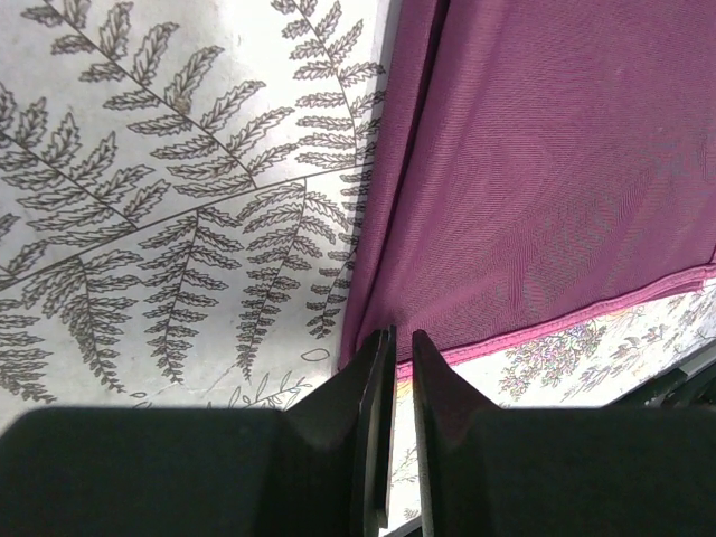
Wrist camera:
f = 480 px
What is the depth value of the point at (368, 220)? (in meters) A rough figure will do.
0.13 meters
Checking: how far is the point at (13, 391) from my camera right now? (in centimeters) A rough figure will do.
10 centimeters
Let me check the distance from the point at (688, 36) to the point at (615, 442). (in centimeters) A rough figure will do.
19 centimeters
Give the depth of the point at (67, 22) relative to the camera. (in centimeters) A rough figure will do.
8 centimeters
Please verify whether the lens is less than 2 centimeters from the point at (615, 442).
No
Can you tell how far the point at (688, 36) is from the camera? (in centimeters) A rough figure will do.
16 centimeters
